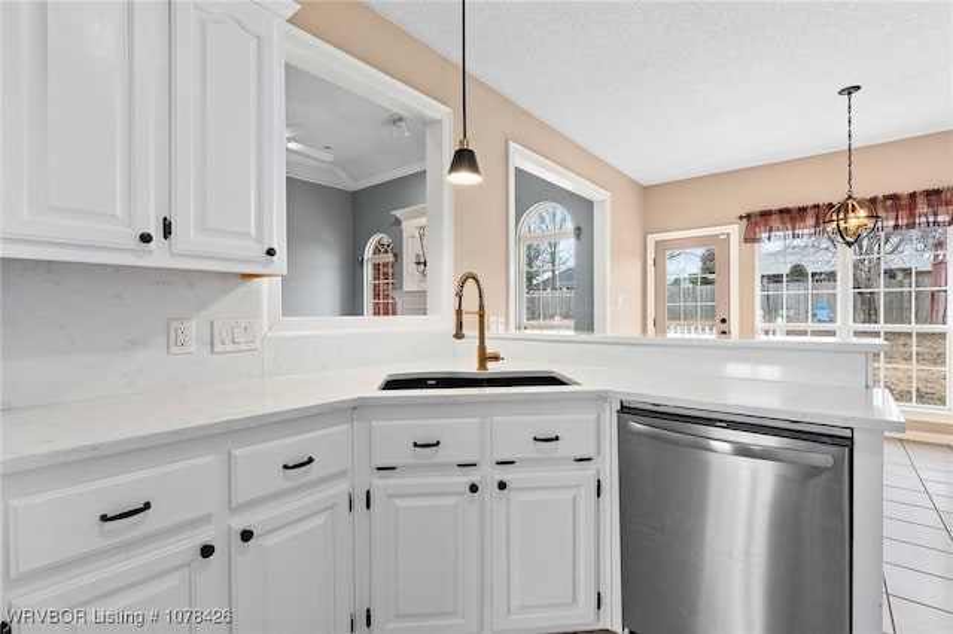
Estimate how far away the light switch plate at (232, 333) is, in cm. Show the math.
Edge pixels: (211, 335), (260, 335)
Actual size ≈ 18.1 cm
Size in pixels = 260 - 211 = 49 px
Focal length ≈ 470 px
Depth = focal length × actual size / size in pixels = 470 × 18.1 / 49 = 173.6 cm
